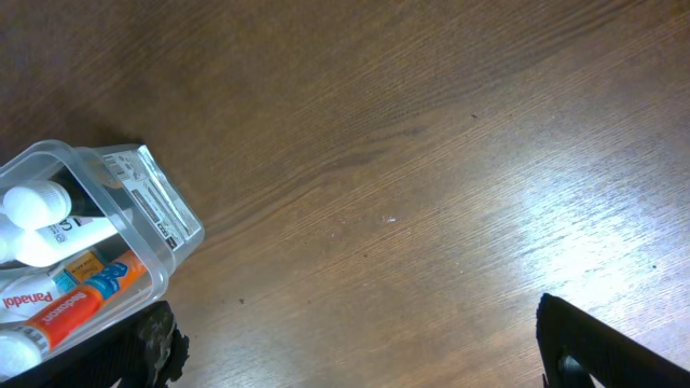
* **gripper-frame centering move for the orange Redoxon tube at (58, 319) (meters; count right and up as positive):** (-0.211, -0.121)
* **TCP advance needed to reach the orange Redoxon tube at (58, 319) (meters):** 0.121
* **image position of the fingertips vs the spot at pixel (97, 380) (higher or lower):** higher
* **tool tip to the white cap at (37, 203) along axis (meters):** 0.127
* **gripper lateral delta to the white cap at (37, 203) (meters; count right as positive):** -0.197
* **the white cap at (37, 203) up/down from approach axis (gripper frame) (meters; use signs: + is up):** -0.028
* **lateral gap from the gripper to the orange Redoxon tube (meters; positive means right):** -0.211
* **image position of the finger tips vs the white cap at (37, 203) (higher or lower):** lower
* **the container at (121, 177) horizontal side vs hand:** left
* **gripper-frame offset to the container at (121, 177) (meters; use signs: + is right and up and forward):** (-0.171, -0.029, 0.174)
